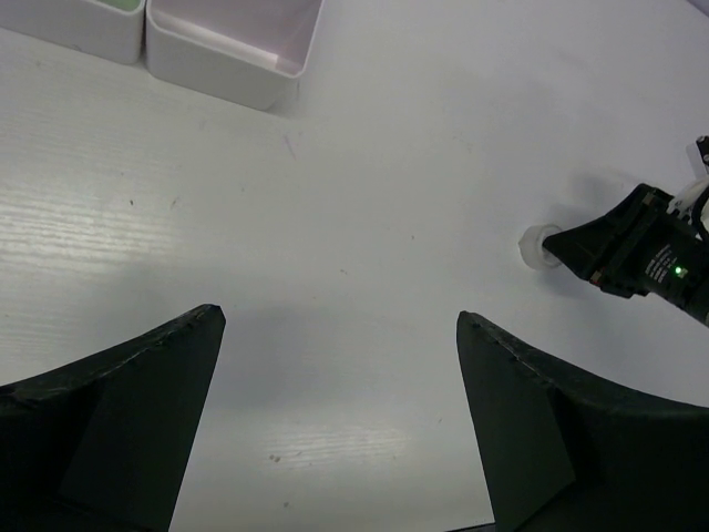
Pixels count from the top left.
The camera sees the spot at (677, 145) at a depth of 61 cm.
As the crow flies, the spot at (596, 484) to the spot at (424, 216) is 36 cm.
Along the camera's viewing axis, the spot at (49, 267) is 28 cm out.
Of the spot at (126, 59) and the spot at (627, 394), the one nearer the lens is the spot at (627, 394).
In this image, the depth of the spot at (596, 484) is roughly 6 cm.
Measured in 3D, the distance from the spot at (49, 267) to the spot at (126, 59) is 15 cm.
The distance from the spot at (627, 394) to the spot at (677, 145) is 70 cm.
The distance from the camera to the spot at (424, 216) is 41 cm.
